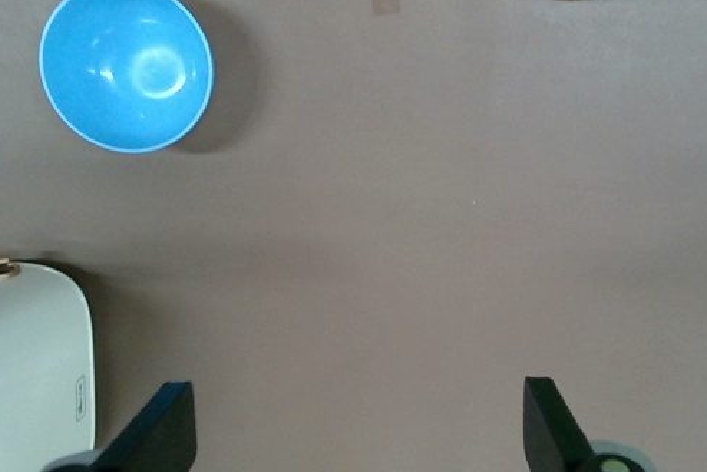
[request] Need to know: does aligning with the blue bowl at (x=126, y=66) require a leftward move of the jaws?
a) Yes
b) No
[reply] a
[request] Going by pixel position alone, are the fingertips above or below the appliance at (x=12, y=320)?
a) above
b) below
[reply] b
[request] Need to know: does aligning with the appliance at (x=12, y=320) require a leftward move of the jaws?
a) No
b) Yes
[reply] b
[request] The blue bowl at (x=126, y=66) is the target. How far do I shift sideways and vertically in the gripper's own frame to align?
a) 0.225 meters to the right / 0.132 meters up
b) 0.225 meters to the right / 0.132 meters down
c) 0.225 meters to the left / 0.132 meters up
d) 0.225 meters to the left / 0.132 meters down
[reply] c
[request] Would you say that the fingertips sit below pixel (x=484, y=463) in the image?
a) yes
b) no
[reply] b
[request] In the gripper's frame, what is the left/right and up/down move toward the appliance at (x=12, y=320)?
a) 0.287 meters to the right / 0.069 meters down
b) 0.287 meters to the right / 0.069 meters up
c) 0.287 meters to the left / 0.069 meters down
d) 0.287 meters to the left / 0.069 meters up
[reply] c
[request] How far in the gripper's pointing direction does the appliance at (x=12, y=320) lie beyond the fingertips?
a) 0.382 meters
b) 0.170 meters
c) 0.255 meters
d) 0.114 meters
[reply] c
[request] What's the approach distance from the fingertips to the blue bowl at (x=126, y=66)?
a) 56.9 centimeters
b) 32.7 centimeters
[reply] b
